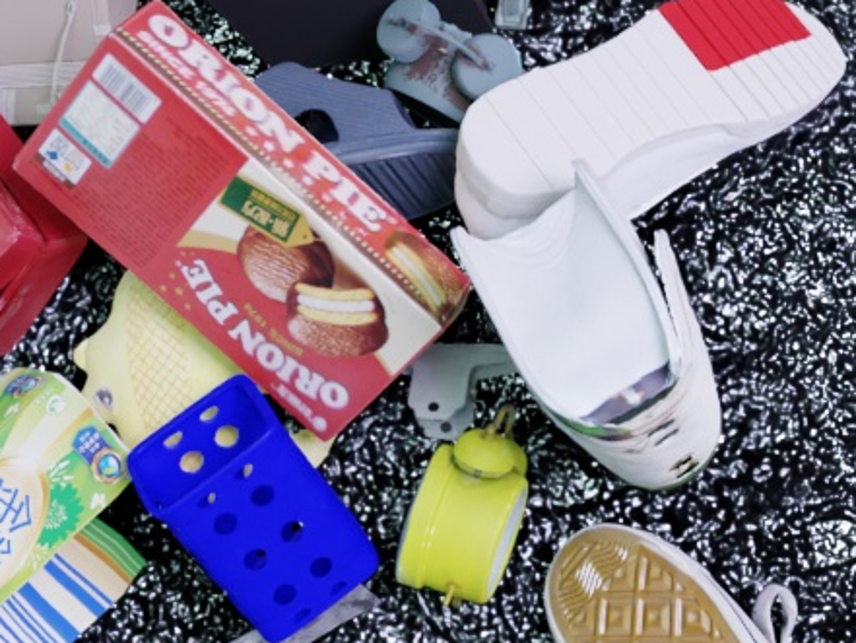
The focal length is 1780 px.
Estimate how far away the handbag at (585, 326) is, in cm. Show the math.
Opposite edges: (547, 206), (683, 482)
Physical span ≈ 16.1 cm
Apparent span = √((683 - 547)² + (482 - 206)²) = 308 px
Distance from the camera = focal length · physical span / apparent span = 1780 · 16.1 / 308 = 93.0 cm
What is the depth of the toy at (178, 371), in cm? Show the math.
Opposite edges: (119, 284), (323, 462)
Physical span ≈ 16.1 cm
Apparent span = √((323 - 119)² + (462 - 284)²) = 271 px
Distance from the camera = focal length · physical span / apparent span = 1780 · 16.1 / 271 = 105.7 cm
